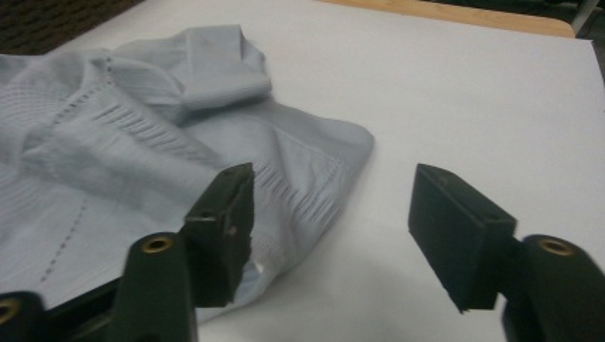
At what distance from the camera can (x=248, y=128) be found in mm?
226

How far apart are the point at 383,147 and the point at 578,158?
140mm

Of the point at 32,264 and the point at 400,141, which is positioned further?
the point at 400,141

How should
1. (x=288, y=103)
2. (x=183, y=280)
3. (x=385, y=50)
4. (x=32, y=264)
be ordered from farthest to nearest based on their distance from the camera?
(x=385, y=50) > (x=288, y=103) > (x=32, y=264) > (x=183, y=280)

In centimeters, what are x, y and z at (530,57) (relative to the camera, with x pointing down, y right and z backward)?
(-11.5, 23.1, -31.1)

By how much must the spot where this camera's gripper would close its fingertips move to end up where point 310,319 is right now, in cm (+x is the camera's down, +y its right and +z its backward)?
(7.3, -0.4, -5.3)

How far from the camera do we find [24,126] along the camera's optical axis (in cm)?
18.5

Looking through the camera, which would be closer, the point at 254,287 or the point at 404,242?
the point at 254,287

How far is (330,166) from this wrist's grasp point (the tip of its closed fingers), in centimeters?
10.6

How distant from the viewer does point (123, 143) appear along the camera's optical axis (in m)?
0.184

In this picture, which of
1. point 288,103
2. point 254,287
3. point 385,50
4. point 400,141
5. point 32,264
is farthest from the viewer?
point 385,50

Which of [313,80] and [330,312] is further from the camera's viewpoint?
[313,80]

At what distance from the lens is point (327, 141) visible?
23.6cm

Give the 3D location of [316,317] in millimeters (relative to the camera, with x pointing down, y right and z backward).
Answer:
(79, 8, -166)

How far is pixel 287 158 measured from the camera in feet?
0.716

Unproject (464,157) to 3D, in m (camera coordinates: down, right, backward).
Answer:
(-0.010, 0.122, -0.232)

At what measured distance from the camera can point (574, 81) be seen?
28.2 centimetres

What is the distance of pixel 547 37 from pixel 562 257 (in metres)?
0.382

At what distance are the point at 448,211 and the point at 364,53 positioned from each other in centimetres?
28.8

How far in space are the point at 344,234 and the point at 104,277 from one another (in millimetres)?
143

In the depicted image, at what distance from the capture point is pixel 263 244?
158 mm

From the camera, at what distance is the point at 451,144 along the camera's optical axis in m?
0.241

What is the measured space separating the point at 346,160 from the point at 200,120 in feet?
0.378

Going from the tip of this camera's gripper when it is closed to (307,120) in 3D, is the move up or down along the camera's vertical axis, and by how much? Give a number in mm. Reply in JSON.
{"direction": "up", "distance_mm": 48}

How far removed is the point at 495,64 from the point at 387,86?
11.5cm

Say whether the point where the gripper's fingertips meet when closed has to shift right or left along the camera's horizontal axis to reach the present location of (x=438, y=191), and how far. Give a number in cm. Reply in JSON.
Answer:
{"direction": "right", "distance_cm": 2.8}

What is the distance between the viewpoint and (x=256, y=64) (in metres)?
0.306
